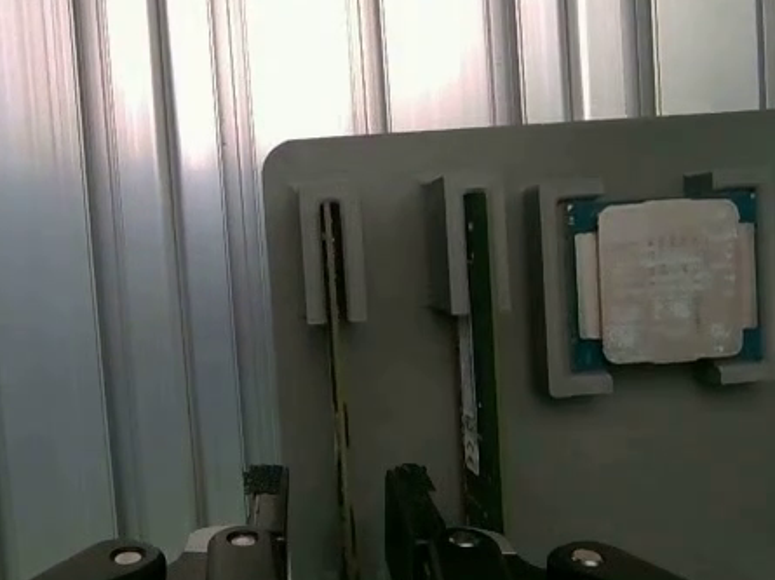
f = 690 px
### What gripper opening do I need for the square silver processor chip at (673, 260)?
Just about 4.1 cm.

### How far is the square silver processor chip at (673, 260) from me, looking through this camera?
Depth: 17.9 cm.

